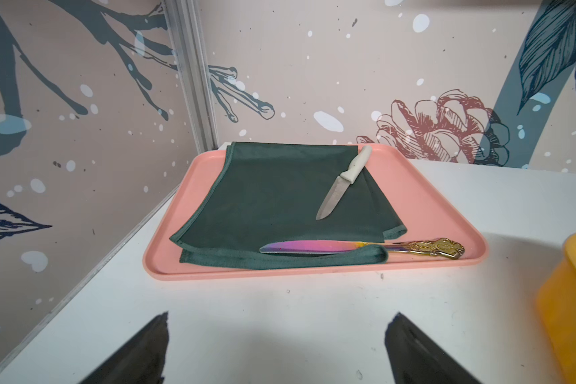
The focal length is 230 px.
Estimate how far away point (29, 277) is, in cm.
23.4
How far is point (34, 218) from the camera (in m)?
0.236
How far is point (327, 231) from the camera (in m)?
0.278
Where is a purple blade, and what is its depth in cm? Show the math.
Pixel: (313, 246)
Opposite edges: (262, 246), (360, 246)
Size in pixels = 360 - 262 = 98 px
Real size ≈ 11.3 cm
Distance = focal length × real size / size in pixels = 230 × 11.3 / 98 = 26.5 cm
